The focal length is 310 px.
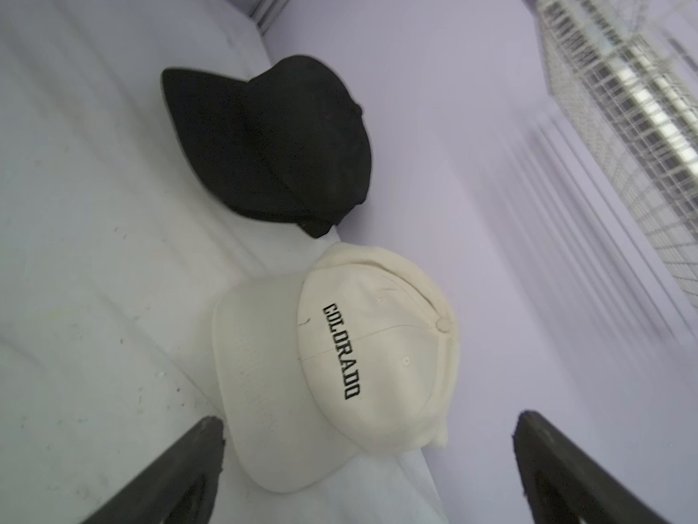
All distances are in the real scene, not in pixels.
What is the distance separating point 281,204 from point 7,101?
0.709ft

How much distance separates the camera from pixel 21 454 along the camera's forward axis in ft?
0.569

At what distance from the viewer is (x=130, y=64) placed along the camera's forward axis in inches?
13.45

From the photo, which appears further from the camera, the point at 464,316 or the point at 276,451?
the point at 464,316

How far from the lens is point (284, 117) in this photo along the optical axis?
0.336 m

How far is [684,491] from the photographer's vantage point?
28.0cm

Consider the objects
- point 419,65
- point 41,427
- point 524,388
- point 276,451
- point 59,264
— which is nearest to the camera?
point 41,427

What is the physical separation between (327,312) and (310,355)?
0.040 m

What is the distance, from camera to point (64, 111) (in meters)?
0.268

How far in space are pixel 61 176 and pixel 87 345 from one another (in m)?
0.124

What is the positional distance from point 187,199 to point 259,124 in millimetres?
107

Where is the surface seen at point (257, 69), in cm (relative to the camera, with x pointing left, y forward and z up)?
(15.7, 53.9, 30.9)

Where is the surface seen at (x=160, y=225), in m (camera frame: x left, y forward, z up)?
(0.165, 0.284, 0.031)

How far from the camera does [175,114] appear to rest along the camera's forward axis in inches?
11.99

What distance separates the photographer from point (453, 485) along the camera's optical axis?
0.411 meters

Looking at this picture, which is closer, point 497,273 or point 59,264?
point 59,264

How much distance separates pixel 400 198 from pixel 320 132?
16.8cm

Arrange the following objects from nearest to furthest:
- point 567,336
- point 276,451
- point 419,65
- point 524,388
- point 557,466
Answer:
point 557,466 → point 276,451 → point 567,336 → point 524,388 → point 419,65

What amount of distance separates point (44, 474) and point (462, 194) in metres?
0.428

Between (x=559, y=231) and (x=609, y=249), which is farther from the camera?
(x=559, y=231)

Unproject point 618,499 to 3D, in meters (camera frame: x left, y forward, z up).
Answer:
(-0.054, 0.060, -0.044)

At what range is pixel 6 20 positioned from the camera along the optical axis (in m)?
0.269

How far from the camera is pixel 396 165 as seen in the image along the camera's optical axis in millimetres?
461
